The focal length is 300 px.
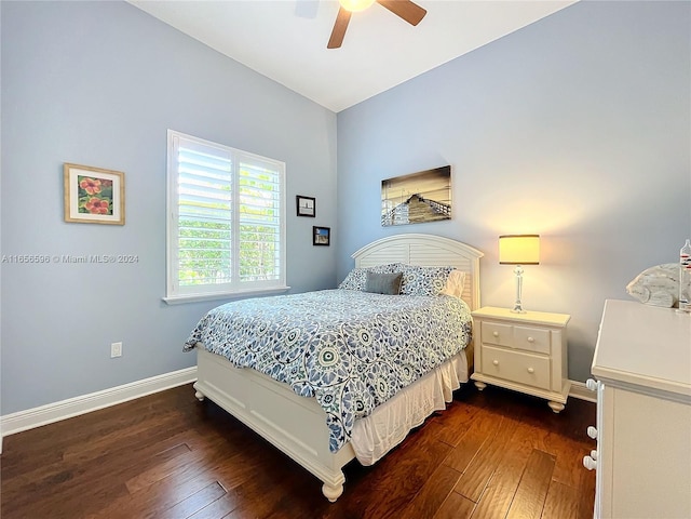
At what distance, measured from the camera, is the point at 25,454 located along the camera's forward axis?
1728 mm

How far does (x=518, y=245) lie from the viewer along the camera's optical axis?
238cm

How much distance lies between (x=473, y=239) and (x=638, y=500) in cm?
249

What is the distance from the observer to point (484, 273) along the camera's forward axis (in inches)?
115

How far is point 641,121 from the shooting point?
215cm

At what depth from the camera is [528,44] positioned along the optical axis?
2.63 metres

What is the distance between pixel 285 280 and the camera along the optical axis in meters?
3.59

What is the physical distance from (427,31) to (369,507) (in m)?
3.55

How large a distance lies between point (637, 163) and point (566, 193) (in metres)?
0.45

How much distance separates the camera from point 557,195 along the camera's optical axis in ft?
8.20

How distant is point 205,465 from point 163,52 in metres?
3.27

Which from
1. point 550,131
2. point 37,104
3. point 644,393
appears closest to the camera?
point 644,393

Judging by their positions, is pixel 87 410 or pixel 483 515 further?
pixel 87 410

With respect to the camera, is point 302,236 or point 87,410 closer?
point 87,410

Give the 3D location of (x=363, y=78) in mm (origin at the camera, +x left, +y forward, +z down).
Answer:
(-208, 3441, -2109)

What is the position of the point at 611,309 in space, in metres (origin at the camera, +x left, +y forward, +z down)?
(-1.32, 1.46, 0.25)

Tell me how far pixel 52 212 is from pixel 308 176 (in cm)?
250

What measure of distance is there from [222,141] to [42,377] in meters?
2.42

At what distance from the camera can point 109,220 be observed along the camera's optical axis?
235 centimetres

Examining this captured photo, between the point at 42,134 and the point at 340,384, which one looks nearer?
the point at 340,384

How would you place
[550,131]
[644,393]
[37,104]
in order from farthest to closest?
[550,131], [37,104], [644,393]

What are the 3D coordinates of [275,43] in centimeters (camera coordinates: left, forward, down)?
(68, 287, -210)

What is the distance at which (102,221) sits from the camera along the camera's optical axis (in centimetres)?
231
